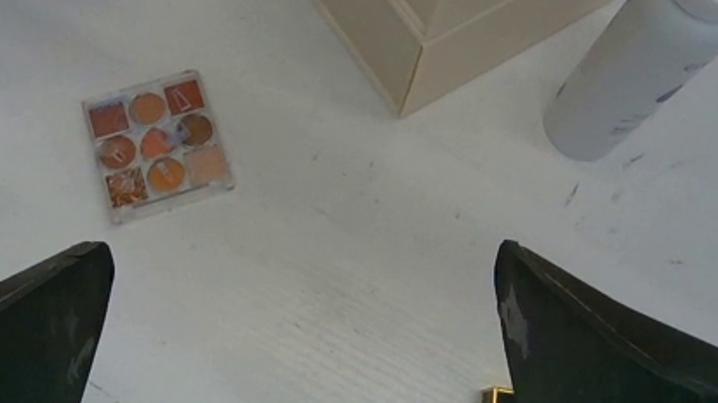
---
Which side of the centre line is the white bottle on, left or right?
right

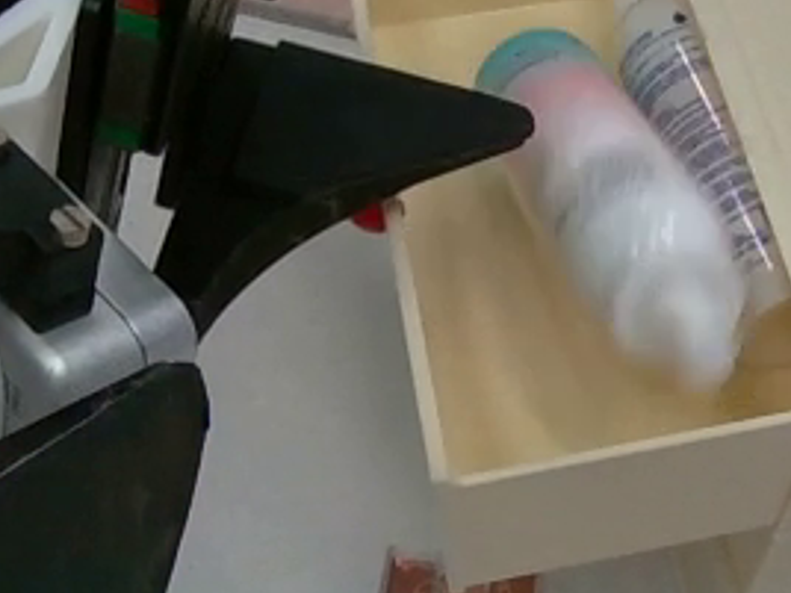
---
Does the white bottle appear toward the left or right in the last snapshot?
right

